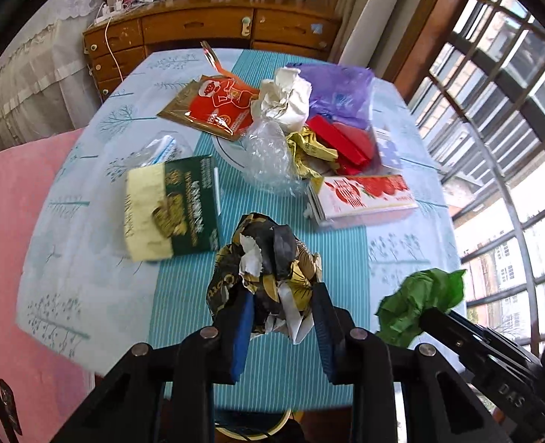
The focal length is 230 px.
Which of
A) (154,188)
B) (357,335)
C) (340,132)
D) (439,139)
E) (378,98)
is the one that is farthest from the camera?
(439,139)

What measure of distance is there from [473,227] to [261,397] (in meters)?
2.022

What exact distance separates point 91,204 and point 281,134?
0.832 feet

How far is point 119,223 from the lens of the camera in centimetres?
22.7

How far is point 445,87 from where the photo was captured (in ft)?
1.493

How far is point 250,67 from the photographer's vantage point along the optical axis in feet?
1.324

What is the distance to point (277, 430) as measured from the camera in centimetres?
43.0

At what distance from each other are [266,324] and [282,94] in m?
0.251

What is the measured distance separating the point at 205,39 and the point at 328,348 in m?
1.085

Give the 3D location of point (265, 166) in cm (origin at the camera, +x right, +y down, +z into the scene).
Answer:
(-0.7, -5.6, 23.3)

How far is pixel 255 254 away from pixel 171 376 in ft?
0.224

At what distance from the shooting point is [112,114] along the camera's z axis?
12.04 inches

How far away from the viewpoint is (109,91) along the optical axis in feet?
2.793

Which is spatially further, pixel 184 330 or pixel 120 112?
pixel 120 112

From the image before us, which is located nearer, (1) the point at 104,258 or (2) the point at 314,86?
(1) the point at 104,258

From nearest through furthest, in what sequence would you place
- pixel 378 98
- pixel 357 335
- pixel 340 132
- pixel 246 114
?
pixel 357 335
pixel 340 132
pixel 246 114
pixel 378 98

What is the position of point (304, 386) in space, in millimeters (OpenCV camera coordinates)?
(30, 159, 180)

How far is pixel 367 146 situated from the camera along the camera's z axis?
0.902ft

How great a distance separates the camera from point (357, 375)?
59 mm

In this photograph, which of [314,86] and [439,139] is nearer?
[314,86]

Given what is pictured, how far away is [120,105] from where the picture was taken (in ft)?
1.045

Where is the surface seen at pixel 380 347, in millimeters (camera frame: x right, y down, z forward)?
(36, 42, 64)

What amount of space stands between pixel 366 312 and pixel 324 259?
76 mm
